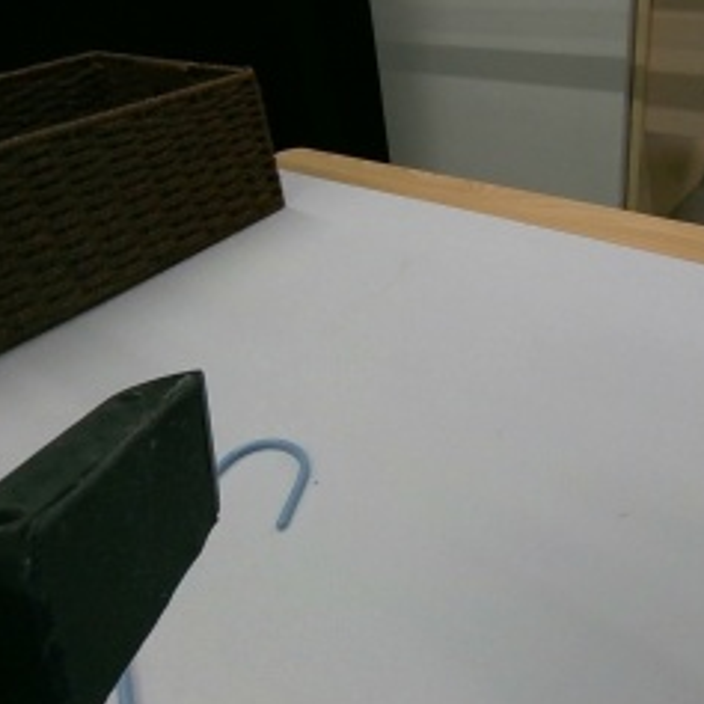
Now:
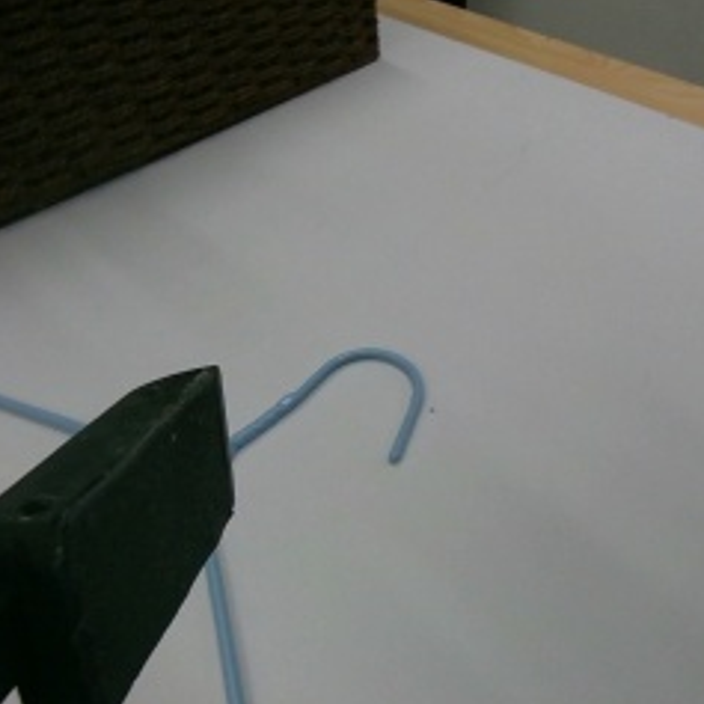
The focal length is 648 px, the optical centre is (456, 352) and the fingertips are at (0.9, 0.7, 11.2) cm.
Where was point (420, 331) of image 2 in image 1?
[309, 420]
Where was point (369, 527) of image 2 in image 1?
[257, 585]
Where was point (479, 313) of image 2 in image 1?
[361, 399]
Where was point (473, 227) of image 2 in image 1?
[360, 332]
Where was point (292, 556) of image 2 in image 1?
[188, 620]
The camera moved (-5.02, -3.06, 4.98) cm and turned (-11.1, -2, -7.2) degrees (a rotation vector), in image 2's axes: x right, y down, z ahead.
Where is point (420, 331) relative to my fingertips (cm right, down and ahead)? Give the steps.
Match in image 1: (309, 420)
Lens distortion: small
Corrected for the turn = (309, 420) rotated by (11.1, 2, 7.2) degrees = (333, 277)
Shift in x = 333 - 420 = -87 px
Pixels from centre = 333 - 456 = -123 px
Depth = (focal length * move right - pixels from centre * move ahead) / shift = (648 * (-5.02) - (-123) * 4.98) / (-87) = (-3252.96 - (-612.54)) / (-87) = -2640.42 / (-87) = 30.3 cm
Right of the camera = (x - centre x) * depth / focal length = (420 - 456) * 30.3 / 648 = -1.7 cm
Down from the camera = (y - centre y) * depth / focal length = (331 - 352) * 30.3 / 648 = -1.0 cm
From the fingertips = (right, down, depth) - fingertips = (-1.7, -1.0, 30.3) - (0.9, 0.7, 11.2) = (-2.6, -1.7, 19.1) cm
Between the fingers? no
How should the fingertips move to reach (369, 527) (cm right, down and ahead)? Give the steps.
Match in image 1: (257, 585)
Lens distortion: small
Corrected for the turn = (257, 585) rotated by (11.1, 2, 7.2) degrees = (271, 426)
Shift in y = 426 - 527 = -101 px
Pixels from centre = 426 - 352 = 74 px
Depth = (focal length * move down - pixels from centre * move ahead) / shift = (648 * (-3.06) - 74 * 4.98) / (-101) = (-1982.88 - 368.52) / (-101) = -2351.4 / (-101) = 23.3 cm
Right of the camera = (x - centre x) * depth / focal length = (369 - 456) * 23.3 / 648 = -3.1 cm
Down from the camera = (y - centre y) * depth / focal length = (527 - 352) * 23.3 / 648 = 6.3 cm
From the fingertips = (right, down, depth) - fingertips = (-3.1, 6.3, 23.3) - (0.9, 0.7, 11.2) = (-4.0, 5.6, 12.1) cm
Between the fingers? no
